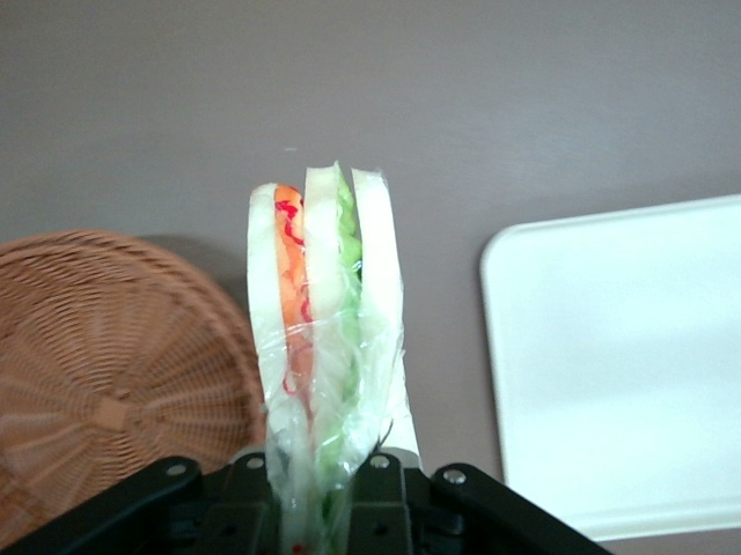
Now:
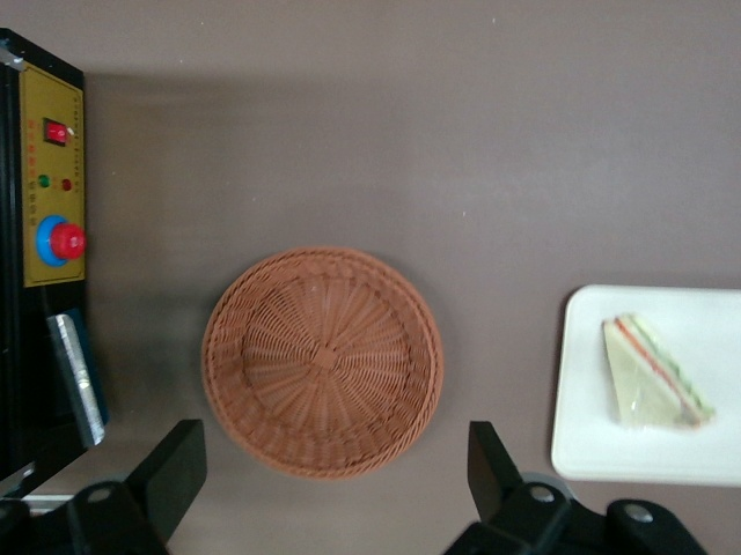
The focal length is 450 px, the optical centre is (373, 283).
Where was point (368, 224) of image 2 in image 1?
[149, 196]
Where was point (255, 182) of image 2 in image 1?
out of view
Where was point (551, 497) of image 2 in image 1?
on the gripper
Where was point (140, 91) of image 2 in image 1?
out of view
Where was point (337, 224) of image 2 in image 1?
[103, 204]
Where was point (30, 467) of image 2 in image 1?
out of view
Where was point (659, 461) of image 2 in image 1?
[688, 501]
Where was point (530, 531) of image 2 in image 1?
on the gripper
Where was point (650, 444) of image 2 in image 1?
[666, 474]
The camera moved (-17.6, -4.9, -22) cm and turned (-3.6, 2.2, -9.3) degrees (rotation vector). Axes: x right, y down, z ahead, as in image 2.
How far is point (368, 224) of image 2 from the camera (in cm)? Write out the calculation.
Match in image 1: (149, 196)
Lens distortion: small
Corrected for the turn = (149, 196) rotated by (3.6, -2.2, 9.3) degrees = (143, 126)
Parallax in x = 143 - 368 = -225 px
Pixels from centre = 143 - 373 = -230 px
Depth = (focal length · move right - pixels from centre · move ahead) / parallax = (450 · (-17.6) - (-230) · (-22)) / (-225) = (-7920 - 5060) / (-225) = -12980 / (-225) = 57.7 cm
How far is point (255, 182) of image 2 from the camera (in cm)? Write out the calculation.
Match in image 1: out of view, so can't triangulate
Depth by eye ≈ 56.9 cm
